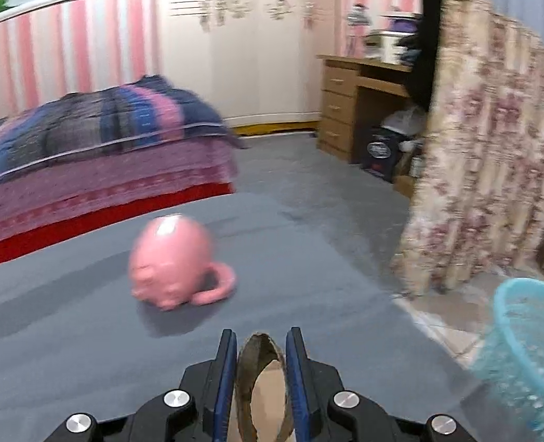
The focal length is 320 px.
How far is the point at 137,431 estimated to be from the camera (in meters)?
0.06

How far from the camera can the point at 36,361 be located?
0.741 feet

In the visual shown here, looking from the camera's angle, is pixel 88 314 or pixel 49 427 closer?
pixel 49 427

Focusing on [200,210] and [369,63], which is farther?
[369,63]

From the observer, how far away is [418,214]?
89.4 cm

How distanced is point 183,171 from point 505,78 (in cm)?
112.2

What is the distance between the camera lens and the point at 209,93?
240.5 cm

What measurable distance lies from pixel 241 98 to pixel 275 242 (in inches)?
94.56

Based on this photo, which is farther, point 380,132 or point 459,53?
point 380,132

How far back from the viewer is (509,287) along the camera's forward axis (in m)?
0.32

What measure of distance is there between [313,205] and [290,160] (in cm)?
67.9

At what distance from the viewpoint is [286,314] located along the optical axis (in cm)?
30.1

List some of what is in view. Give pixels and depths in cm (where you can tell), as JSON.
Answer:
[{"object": "bed", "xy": [42, 163], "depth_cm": 90.6}, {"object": "grey-covered table", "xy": [1, 346], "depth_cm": 23.0}, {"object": "pink pig-shaped mug", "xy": [175, 269], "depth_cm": 28.6}, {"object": "squashed brown cardboard tube", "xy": [258, 400]}, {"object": "floral curtain", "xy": [484, 178], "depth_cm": 80.7}]

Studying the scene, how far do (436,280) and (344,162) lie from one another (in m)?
1.36

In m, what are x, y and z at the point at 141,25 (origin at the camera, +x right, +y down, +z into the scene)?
(-1.156, -1.842, 2.374)

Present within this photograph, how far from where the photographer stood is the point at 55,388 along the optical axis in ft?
0.68

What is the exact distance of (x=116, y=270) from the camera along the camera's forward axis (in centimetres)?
34.2

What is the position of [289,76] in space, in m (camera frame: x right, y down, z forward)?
(0.161, -1.279, 2.622)
